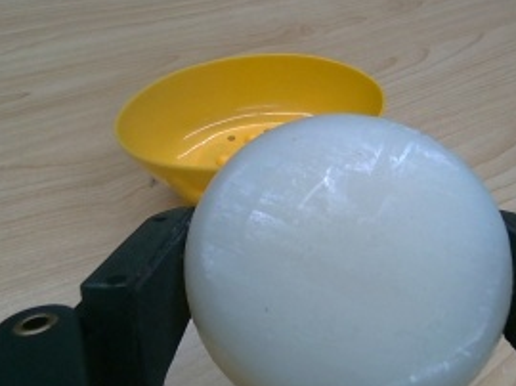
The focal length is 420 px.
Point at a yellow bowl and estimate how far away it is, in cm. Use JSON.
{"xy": [203, 109], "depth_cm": 21.5}
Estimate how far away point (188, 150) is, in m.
0.212
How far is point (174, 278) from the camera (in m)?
0.080
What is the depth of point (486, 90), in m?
0.311
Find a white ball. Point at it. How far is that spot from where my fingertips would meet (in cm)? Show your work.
Where the fingertips would meet: at (333, 238), depth ≈ 11.4 cm
White ball: at (350, 260), depth ≈ 7.4 cm
Ahead = object depth − fingertip depth = 7.4 − 11.4 = -4.0 cm
Right of the fingertips ≈ 0.0 cm
Down from the fingertips ≈ 0.2 cm
Distance = √(ahead² + right² + down²) = √((-4.0)² + 0.0² + 0.2²) = 4.0 cm
